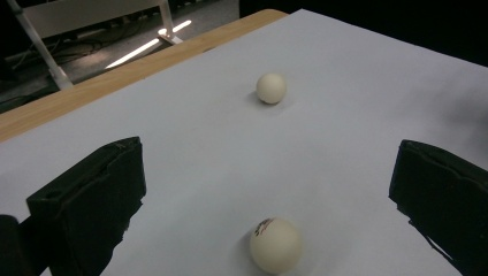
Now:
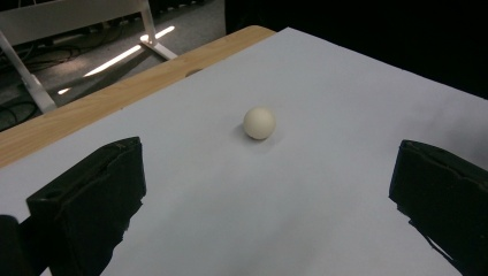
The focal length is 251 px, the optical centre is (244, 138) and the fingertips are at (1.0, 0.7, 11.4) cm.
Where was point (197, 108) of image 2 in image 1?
[213, 78]
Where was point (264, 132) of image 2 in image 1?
[275, 97]
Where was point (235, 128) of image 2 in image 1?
[248, 94]
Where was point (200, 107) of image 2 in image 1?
[216, 77]
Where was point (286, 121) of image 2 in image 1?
[297, 89]
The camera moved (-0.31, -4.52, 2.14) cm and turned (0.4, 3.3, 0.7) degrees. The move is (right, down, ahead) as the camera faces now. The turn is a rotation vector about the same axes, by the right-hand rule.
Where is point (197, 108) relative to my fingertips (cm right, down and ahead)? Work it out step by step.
Same point in image 1: (213, 78)
Lens distortion: small
Corrected for the turn = (213, 78) rotated by (-0.4, -3.3, -0.7) degrees = (198, 80)
Disparity in y = 80 - 108 = -28 px
Pixels from centre = 80 - 138 = -58 px
Depth = (focal length * move down - pixels from centre * move ahead) / disparity = (251 * (-4.52) - (-58) * 2.14) / (-28) = (-1134.52 - (-124.12)) / (-28) = -1010.4 / (-28) = 36.1 cm
Right of the camera = (x - centre x) * depth / focal length = (197 - 244) * 36.1 / 251 = -6.8 cm
Down from the camera = (y - centre y) * depth / focal length = (108 - 138) * 36.1 / 251 = -4.3 cm
Offset = (right, down, depth) - fingertips = (-6.8, -4.3, 36.1) - (1.0, 0.7, 11.4) = (-7.8, -5.0, 24.7) cm
Between the fingers? no
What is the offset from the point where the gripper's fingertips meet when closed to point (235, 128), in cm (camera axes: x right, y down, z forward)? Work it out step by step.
Same point in image 1: (248, 94)
Lens distortion: small
Corrected for the turn = (248, 94) rotated by (-0.4, -3.3, -0.7) degrees = (233, 96)
Disparity in y = 96 - 128 = -32 px
Pixels from centre = 96 - 138 = -42 px
Depth = (focal length * move down - pixels from centre * move ahead) / disparity = (251 * (-4.52) - (-42) * 2.14) / (-32) = (-1134.52 - (-89.88)) / (-32) = -1044.64 / (-32) = 32.6 cm
Right of the camera = (x - centre x) * depth / focal length = (235 - 244) * 32.6 / 251 = -1.2 cm
Down from the camera = (y - centre y) * depth / focal length = (128 - 138) * 32.6 / 251 = -1.3 cm
Offset = (right, down, depth) - fingertips = (-1.2, -1.3, 32.6) - (1.0, 0.7, 11.4) = (-2.2, -2.0, 21.2) cm
Between the fingers? no
